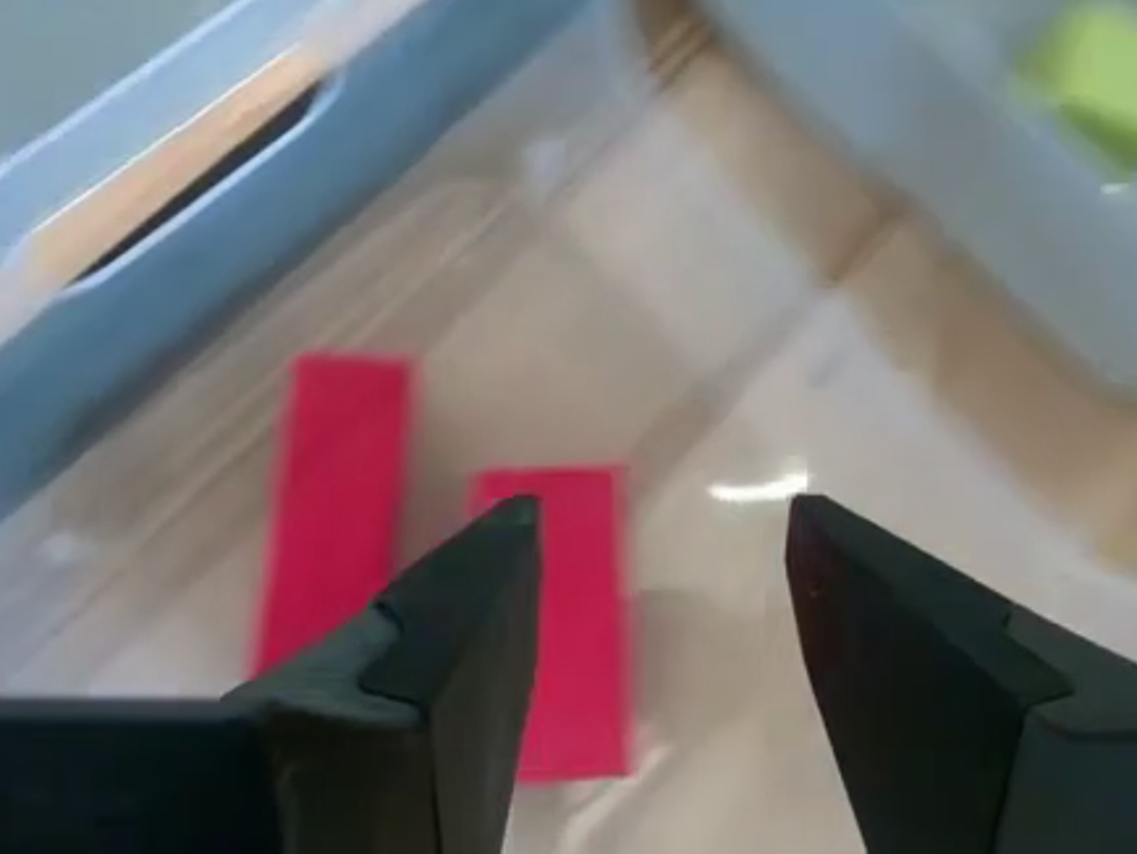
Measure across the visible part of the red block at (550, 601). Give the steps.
Actual size ≈ 6.1 cm
Edge pixels: (546, 471), (557, 780)
Size in pixels = √((557 - 546)² + (780 - 471)²) = 309 px
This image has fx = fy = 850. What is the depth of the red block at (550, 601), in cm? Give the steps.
Distance = focal length · actual size / size in pixels = 850 · 6.1 / 309 = 16.8 cm
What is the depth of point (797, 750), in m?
0.190
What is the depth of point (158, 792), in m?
0.035
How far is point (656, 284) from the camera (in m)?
0.207
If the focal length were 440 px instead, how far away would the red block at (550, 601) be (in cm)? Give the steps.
Distance = focal length · actual size / size in pixels = 440 · 6.1 / 309 = 8.7 cm
